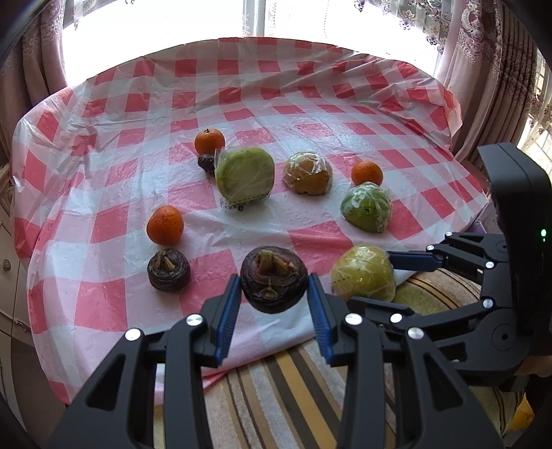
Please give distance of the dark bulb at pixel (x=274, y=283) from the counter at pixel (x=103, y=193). About 0.298 m
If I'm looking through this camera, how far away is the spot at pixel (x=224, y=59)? About 0.430 m
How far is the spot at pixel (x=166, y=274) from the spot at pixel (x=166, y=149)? About 0.244 m
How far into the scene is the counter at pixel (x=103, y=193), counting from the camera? About 0.239 m
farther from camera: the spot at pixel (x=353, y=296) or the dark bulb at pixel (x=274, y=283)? The spot at pixel (x=353, y=296)
